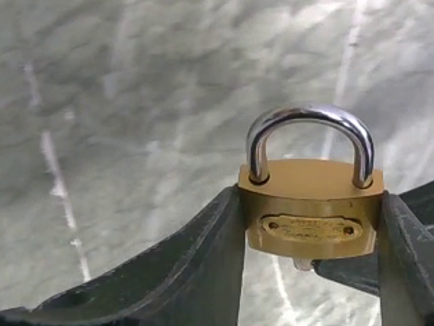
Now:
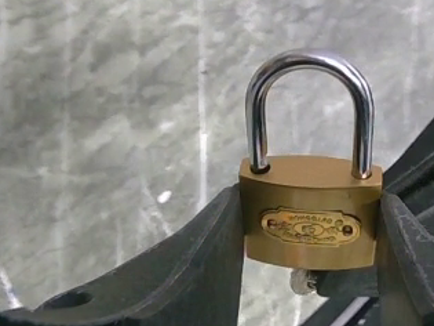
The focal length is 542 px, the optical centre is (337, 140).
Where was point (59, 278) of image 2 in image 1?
hidden
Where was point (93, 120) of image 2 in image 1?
[221, 90]
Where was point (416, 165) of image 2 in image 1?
moved
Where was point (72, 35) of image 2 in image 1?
out of view
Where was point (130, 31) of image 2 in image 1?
out of view
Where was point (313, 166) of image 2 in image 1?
moved
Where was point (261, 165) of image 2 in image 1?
moved
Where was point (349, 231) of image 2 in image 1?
moved
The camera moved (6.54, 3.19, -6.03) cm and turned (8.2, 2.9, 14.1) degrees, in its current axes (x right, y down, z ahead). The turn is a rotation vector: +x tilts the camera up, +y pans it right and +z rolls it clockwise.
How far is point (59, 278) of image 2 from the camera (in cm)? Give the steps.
In image 1: hidden, so can't triangulate
Estimated depth ≈ 25.3 cm
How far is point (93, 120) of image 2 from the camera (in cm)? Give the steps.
In image 1: (221, 90)
Lens distortion: small
Corrected for the turn = (221, 90) rotated by (-8.2, -2.9, -14.1) degrees = (193, 200)
Shift in x = 193 - 93 = 100 px
Pixels from centre = 193 - 337 = -144 px
Depth = (focal length * move right - pixels from centre * move ahead) / shift = (542 * 6.54 - (-144) * (-6.03)) / 100 = (3544.68 - 868.32) / 100 = 2676.36 / 100 = 26.8 cm
